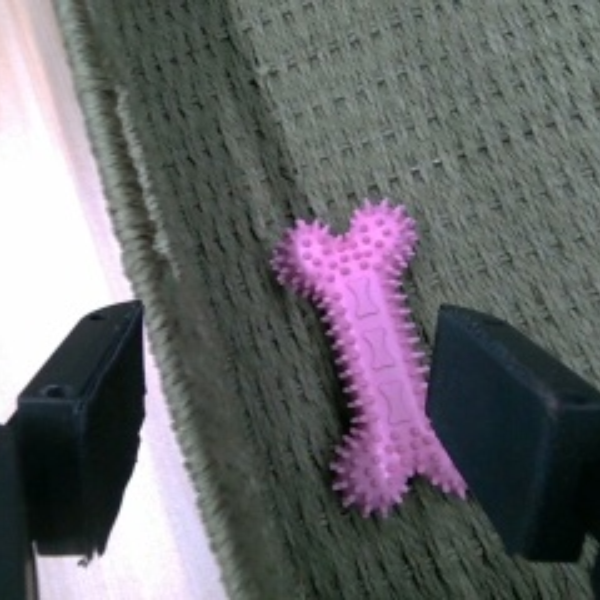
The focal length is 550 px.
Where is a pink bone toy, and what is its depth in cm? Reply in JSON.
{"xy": [368, 358], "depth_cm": 20.2}
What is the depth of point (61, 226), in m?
0.270
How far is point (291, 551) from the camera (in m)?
0.221
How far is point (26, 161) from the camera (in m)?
0.280
